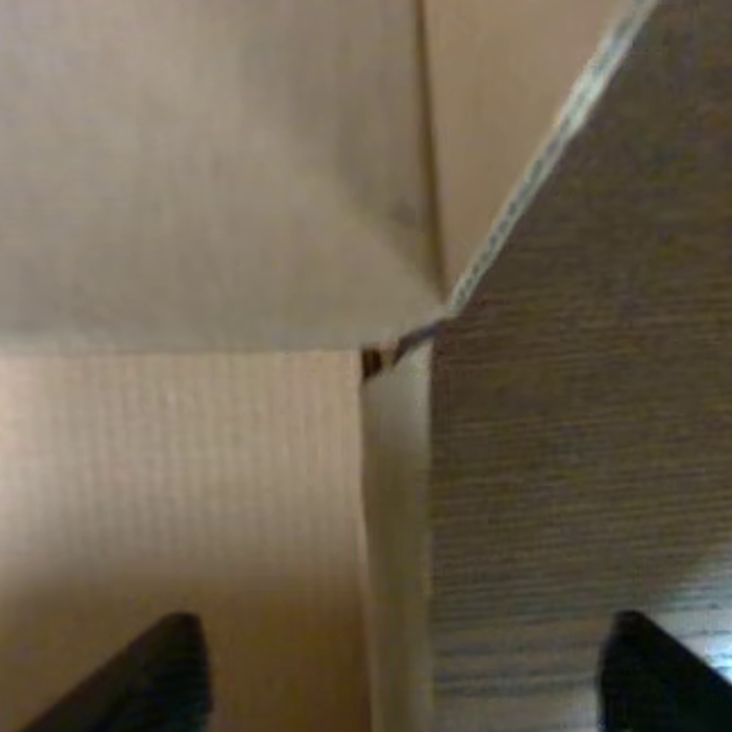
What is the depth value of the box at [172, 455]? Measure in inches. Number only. 6.0
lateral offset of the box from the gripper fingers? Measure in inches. left: 2.0
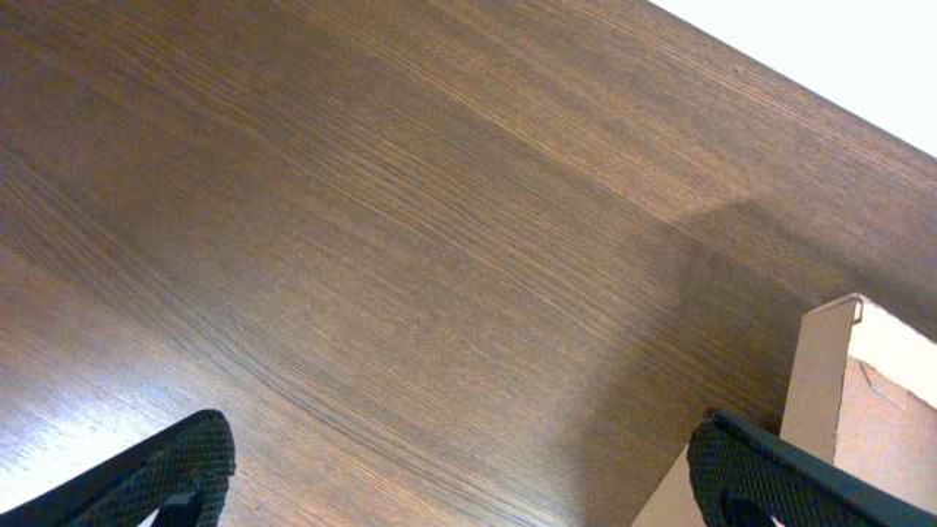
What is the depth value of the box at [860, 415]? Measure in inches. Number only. 12.0
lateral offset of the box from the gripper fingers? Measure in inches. right: 10.0
